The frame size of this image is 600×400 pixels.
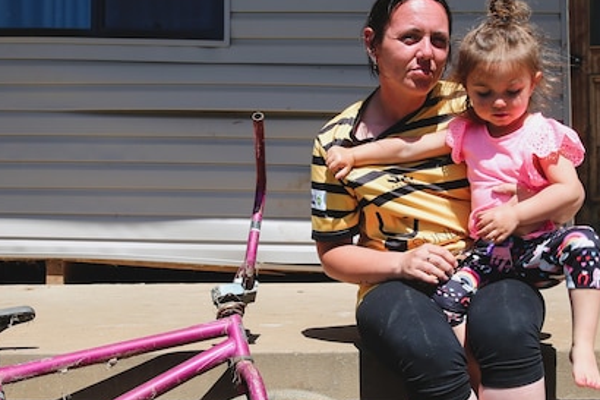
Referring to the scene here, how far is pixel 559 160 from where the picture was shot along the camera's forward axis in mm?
2677

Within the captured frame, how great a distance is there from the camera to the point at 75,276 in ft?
18.6

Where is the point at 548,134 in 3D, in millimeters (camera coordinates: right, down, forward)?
(658, -174, 2688)

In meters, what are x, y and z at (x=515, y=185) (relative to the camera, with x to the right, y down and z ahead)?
(0.57, -0.04, 2.68)

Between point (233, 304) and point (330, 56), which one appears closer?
point (233, 304)

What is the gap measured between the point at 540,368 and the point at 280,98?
3154 millimetres

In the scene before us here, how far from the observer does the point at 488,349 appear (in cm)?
252

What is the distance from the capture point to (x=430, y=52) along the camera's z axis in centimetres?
278

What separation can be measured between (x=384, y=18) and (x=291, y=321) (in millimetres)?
1210

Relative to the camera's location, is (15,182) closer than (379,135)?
No

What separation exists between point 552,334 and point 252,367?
1.11 m

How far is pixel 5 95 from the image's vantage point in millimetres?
5501

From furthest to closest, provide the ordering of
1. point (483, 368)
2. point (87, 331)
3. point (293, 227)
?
1. point (293, 227)
2. point (87, 331)
3. point (483, 368)

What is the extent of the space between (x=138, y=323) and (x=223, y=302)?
1081 mm

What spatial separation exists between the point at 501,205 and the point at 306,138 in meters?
2.91

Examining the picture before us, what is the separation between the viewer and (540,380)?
8.35 feet

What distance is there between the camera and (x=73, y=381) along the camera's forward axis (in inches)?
112

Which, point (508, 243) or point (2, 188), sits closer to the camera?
point (508, 243)

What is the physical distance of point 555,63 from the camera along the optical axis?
2.74 metres

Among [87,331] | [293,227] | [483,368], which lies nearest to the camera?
[483,368]

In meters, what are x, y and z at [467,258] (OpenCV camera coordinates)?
(0.46, 0.16, 2.74)

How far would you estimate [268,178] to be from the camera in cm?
542

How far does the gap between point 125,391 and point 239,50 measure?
2963 millimetres
